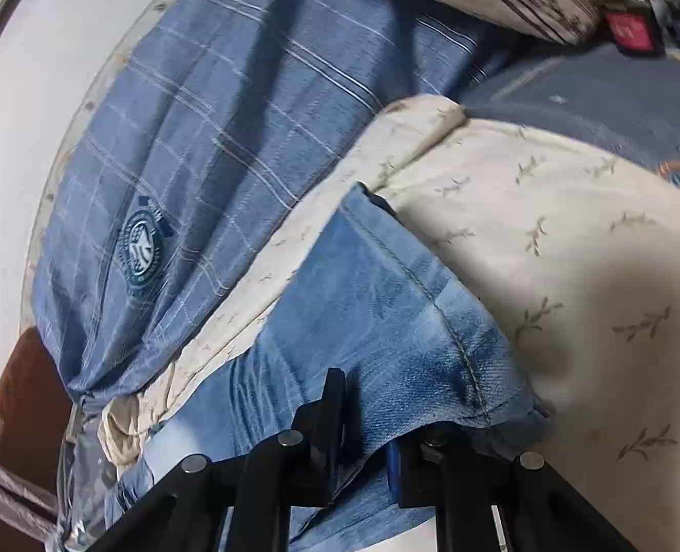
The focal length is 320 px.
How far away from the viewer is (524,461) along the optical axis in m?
0.06

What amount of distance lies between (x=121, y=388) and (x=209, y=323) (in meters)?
0.34

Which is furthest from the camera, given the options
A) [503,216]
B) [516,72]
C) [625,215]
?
[516,72]

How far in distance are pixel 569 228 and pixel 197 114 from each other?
1.513 feet

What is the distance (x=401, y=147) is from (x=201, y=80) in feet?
1.08

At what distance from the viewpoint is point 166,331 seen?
1.529ft

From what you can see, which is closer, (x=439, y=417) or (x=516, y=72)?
(x=439, y=417)

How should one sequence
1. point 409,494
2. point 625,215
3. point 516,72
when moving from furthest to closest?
point 516,72, point 625,215, point 409,494

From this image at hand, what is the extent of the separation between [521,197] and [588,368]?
0.352ft

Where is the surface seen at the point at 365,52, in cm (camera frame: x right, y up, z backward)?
(2.8, 28.1, -32.2)

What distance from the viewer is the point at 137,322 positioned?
475 mm

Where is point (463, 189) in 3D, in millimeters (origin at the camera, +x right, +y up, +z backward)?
(82, 59, -197)

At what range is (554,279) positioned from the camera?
0.12 m

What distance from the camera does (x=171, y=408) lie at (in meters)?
0.44

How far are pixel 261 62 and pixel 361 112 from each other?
152 millimetres

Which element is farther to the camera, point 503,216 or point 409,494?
point 503,216

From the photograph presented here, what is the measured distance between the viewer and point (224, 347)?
363 mm

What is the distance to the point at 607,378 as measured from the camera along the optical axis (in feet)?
0.27

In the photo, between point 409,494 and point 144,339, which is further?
point 144,339

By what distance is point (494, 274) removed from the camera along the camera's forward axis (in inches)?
5.79

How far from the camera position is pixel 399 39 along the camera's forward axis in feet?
1.02

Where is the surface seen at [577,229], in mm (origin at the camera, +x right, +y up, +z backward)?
(118, 25, -124)

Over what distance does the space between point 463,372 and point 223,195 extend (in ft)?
1.29
